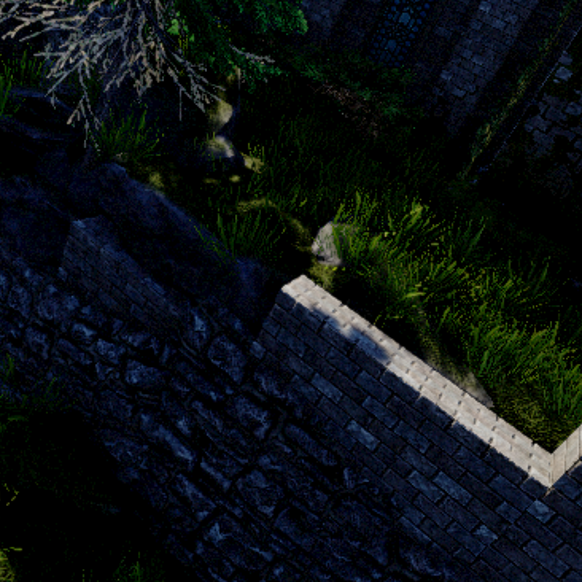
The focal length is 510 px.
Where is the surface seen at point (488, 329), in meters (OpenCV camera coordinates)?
(2.19, 0.40, 5.69)

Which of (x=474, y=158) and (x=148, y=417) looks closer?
(x=148, y=417)

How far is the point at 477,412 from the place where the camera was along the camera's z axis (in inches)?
200

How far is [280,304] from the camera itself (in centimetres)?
541

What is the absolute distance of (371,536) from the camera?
568cm

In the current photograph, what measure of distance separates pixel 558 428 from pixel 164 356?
4.39 m

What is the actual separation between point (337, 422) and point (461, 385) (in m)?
1.39

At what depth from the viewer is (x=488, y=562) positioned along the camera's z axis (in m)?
5.15

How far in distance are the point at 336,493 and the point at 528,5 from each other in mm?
9570

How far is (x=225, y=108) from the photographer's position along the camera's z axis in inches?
303

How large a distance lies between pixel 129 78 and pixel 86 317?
3.64m

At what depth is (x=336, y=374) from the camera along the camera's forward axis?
5.34 m

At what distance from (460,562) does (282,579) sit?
81.5 inches

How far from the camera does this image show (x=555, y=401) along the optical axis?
5554mm

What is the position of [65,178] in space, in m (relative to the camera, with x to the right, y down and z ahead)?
(-3.55, -1.80, 7.90)

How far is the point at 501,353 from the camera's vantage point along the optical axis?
5703mm

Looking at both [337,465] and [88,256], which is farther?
[88,256]

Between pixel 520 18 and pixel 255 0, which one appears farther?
pixel 520 18

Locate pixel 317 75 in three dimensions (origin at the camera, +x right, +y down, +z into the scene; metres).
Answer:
(0.45, -3.74, 8.42)

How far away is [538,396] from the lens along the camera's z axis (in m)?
5.54

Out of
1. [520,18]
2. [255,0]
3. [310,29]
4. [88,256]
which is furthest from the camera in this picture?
[310,29]

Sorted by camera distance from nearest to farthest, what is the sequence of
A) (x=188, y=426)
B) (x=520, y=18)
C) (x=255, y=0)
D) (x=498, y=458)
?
1. (x=498, y=458)
2. (x=255, y=0)
3. (x=188, y=426)
4. (x=520, y=18)

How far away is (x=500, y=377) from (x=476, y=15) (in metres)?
8.12
